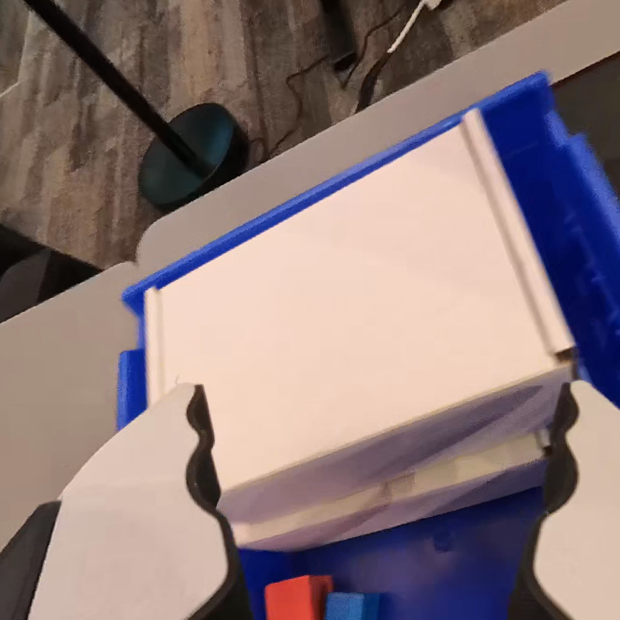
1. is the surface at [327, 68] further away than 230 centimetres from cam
no
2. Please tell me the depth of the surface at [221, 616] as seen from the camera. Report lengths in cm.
about 6.4 centimetres
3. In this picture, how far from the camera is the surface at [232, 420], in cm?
about 18.4 centimetres
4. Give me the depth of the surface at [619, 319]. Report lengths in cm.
about 16.1 centimetres
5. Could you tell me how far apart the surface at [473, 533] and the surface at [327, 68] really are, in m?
about 1.669 metres
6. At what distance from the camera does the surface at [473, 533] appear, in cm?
about 21.4 centimetres
